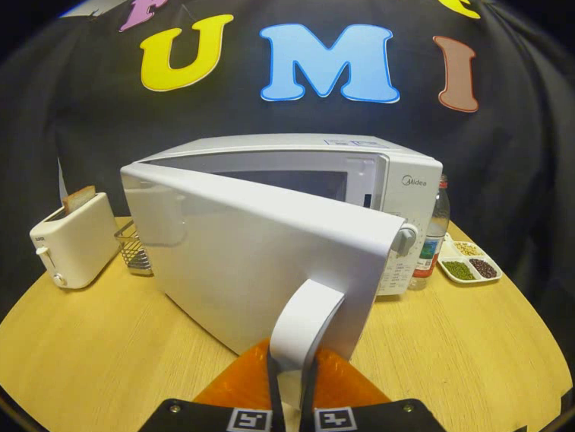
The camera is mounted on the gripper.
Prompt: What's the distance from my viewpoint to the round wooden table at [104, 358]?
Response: About 8.9 inches from the camera.

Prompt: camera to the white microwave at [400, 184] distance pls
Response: It's 10.2 inches away.

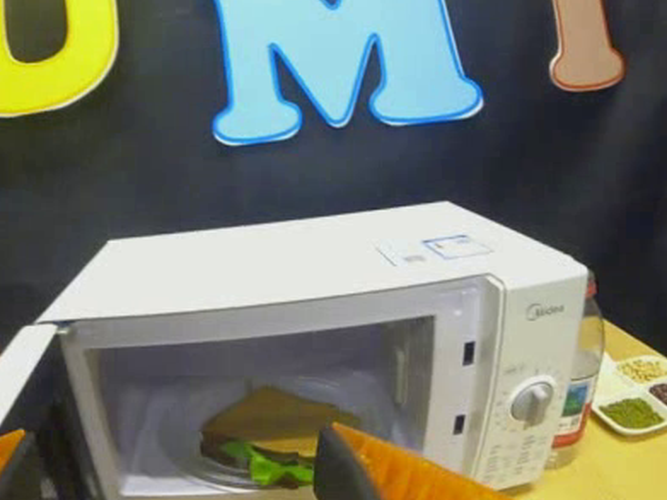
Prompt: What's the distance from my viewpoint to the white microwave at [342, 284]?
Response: About 14.8 inches from the camera.

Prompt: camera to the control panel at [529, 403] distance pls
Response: It's 15.6 inches away.

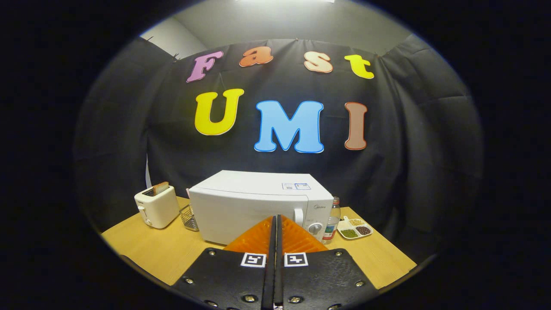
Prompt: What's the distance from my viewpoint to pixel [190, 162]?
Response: About 27.6 inches from the camera.

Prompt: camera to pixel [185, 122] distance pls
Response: It's 26.7 inches away.

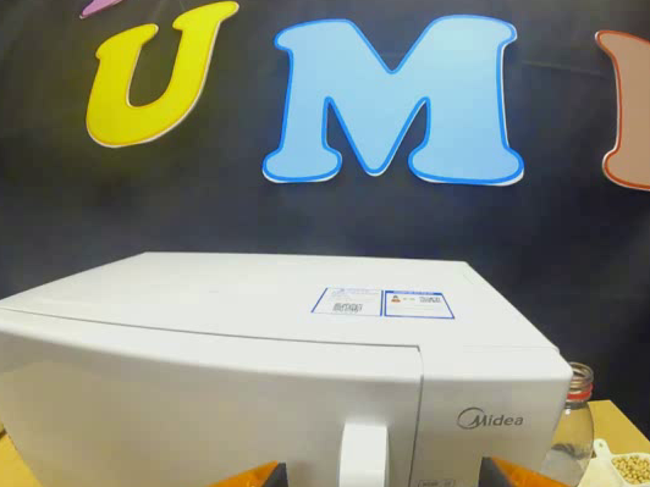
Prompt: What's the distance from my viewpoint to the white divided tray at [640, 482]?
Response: About 9.5 inches from the camera.

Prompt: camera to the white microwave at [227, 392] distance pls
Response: It's 6.2 inches away.

